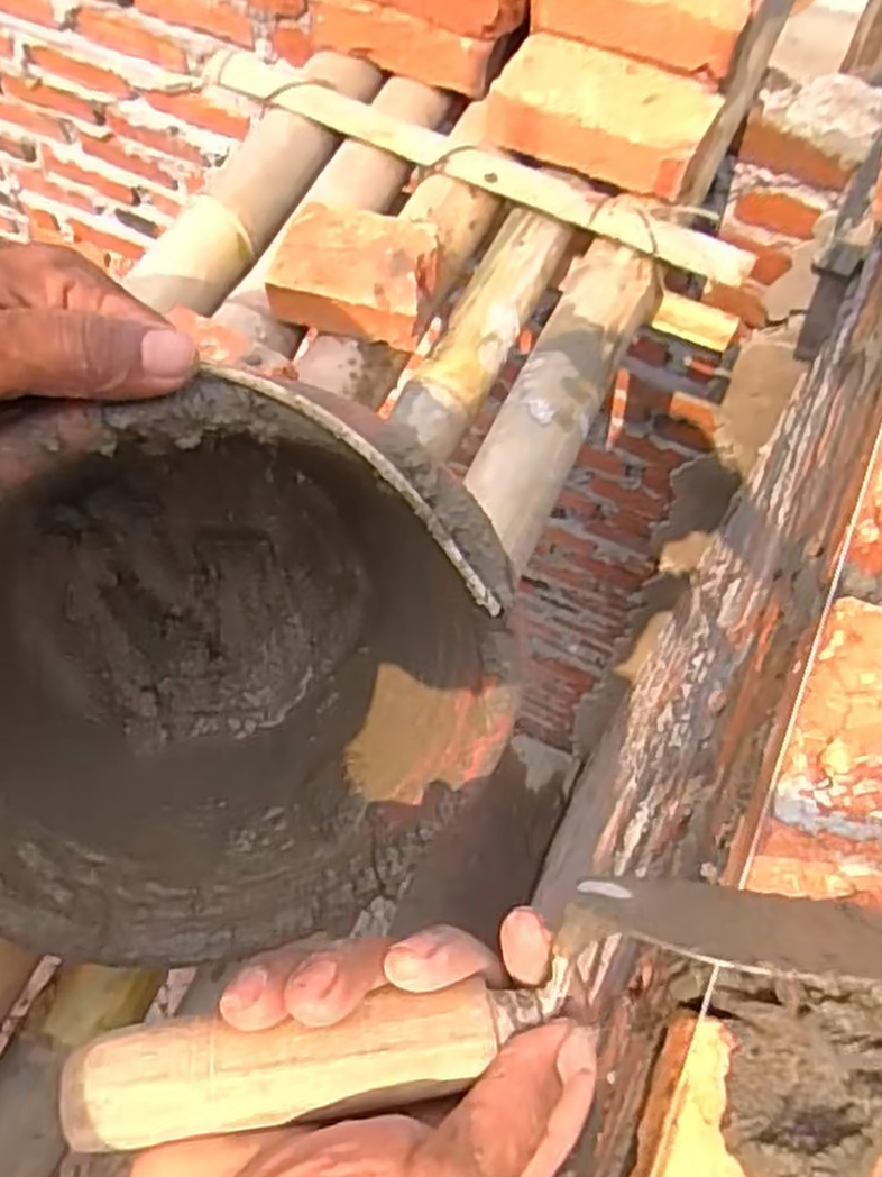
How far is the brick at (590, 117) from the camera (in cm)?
67.1
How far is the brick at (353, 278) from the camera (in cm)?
59.9
